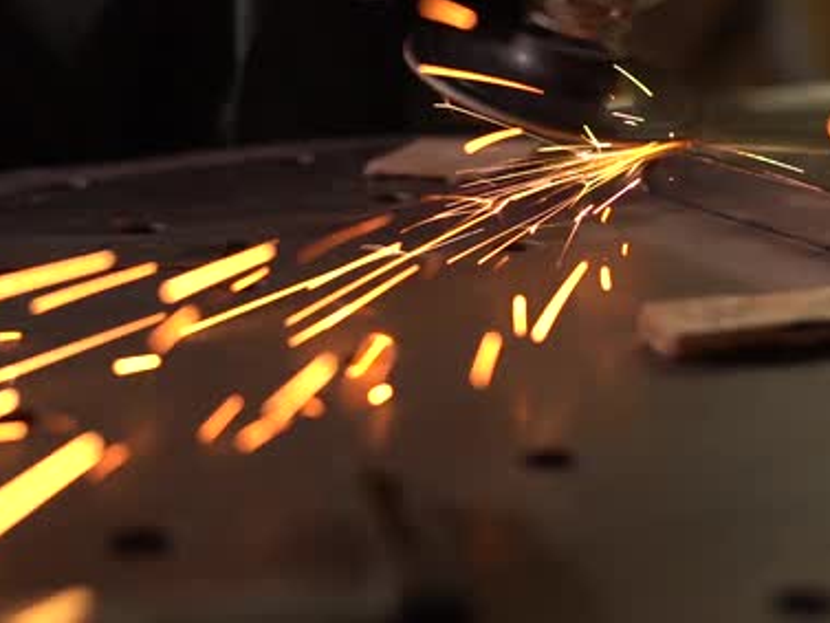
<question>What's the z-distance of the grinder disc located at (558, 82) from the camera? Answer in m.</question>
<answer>1.015 metres</answer>
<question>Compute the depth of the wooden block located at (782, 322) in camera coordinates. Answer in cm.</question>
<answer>88.7 centimetres</answer>
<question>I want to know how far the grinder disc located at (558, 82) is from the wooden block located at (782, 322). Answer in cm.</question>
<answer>17.5 centimetres</answer>
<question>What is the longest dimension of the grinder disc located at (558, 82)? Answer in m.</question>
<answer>0.121 metres</answer>
